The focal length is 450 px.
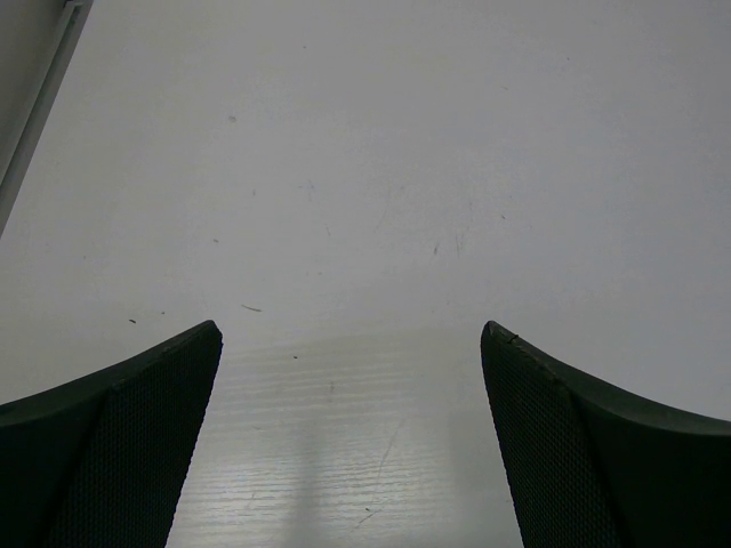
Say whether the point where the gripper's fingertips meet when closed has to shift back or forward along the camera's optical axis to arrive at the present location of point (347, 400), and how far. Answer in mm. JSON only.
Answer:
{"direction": "forward", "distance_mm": 85}

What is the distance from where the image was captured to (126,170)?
0.33 metres

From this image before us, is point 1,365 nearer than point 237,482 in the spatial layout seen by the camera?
No

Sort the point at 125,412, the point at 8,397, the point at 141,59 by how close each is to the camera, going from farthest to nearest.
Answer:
the point at 141,59 > the point at 8,397 > the point at 125,412

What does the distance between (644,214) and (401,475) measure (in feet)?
0.72

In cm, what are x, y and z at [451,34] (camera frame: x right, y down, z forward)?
(7.5, -21.3, 39.0)

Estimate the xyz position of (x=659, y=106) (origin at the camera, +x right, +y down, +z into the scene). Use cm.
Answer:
(21.8, -12.8, 33.0)

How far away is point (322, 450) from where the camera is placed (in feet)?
0.73

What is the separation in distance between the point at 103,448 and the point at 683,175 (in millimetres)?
352

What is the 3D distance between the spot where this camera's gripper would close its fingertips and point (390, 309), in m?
0.11

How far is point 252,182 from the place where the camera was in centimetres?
31.6

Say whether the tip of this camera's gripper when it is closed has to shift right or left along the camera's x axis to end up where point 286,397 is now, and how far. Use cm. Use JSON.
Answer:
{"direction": "left", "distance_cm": 3.6}

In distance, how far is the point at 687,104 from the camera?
32.9 centimetres

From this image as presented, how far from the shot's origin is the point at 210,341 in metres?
0.14

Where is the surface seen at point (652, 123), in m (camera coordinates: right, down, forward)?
(0.208, -0.112, 0.321)

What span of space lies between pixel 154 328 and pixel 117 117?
0.670 feet

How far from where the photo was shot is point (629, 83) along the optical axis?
345 mm

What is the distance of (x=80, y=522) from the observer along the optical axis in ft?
0.25

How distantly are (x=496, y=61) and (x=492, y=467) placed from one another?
0.32 metres

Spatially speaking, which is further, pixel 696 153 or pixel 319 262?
pixel 696 153

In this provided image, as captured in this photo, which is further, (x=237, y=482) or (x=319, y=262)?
(x=319, y=262)

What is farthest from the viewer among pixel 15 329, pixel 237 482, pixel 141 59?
pixel 141 59

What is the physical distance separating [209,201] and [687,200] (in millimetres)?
315

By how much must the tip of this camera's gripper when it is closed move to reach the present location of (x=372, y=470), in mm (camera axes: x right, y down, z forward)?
(10, 76, 66)

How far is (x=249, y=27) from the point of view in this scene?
1.354 ft

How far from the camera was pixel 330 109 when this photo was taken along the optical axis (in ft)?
1.15

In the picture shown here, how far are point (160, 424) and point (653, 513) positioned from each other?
0.10 metres
